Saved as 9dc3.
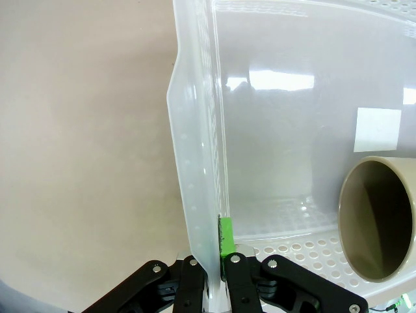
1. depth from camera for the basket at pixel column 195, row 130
81 millimeters
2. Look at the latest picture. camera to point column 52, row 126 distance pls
165 millimeters
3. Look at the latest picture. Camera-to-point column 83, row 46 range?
142 millimeters
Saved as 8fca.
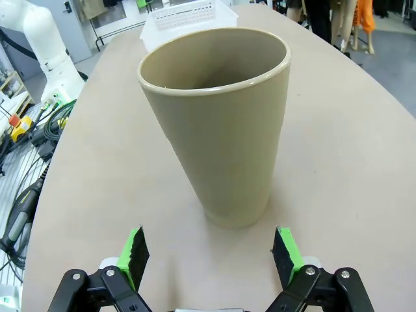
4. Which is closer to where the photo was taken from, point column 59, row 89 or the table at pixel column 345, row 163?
The table at pixel column 345, row 163
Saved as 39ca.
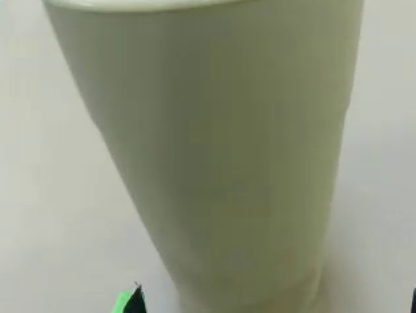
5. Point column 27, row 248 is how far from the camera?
255 millimeters
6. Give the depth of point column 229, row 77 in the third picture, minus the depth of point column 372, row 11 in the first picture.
-27 millimeters
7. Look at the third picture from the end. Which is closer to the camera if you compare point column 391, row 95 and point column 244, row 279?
Point column 244, row 279
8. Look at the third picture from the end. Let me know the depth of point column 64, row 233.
204 millimeters
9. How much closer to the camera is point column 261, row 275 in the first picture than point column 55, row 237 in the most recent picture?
165 millimeters
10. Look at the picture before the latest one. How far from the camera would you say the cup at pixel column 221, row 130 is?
114 millimeters
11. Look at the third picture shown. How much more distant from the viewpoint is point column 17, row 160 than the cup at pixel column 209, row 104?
208 millimeters
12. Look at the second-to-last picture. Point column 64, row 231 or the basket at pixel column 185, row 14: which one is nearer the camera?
Point column 64, row 231
